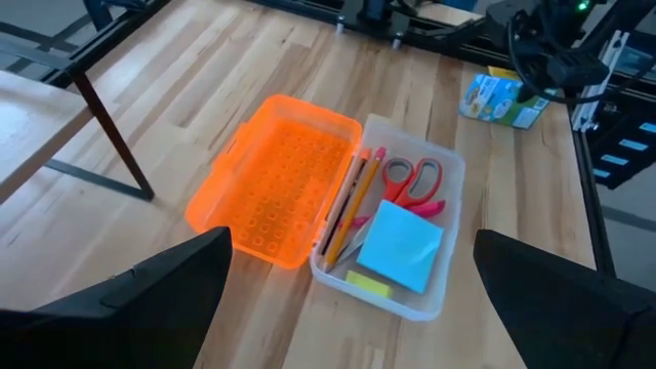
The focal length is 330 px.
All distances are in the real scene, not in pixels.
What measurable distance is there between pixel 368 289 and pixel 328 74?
0.356m

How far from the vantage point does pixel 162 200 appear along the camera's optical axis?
0.381 metres

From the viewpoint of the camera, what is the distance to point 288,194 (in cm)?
40.2

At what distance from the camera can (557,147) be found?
19.93 inches

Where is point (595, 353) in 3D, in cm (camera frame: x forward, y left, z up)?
(6.5, -5.3, -3.3)

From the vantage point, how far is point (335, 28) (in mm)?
619

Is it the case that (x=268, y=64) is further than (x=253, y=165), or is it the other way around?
(x=268, y=64)

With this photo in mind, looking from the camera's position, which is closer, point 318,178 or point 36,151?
point 36,151

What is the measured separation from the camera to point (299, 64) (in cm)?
54.9

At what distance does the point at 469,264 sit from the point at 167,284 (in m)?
0.370

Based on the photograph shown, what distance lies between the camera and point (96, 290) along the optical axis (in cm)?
6.4

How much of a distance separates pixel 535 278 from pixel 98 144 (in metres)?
0.483

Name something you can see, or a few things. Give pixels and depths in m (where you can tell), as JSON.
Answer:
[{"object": "clear case", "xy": [448, 257]}, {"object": "tiny yellow block", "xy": [368, 284], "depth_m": 0.341}]

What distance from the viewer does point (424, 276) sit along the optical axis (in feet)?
1.143

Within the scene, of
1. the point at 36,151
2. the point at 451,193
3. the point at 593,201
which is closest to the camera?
the point at 36,151

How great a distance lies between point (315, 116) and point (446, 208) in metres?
0.209

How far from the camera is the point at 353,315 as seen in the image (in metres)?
0.333

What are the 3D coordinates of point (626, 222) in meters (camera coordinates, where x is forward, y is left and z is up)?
(1.582, -1.429, -0.169)
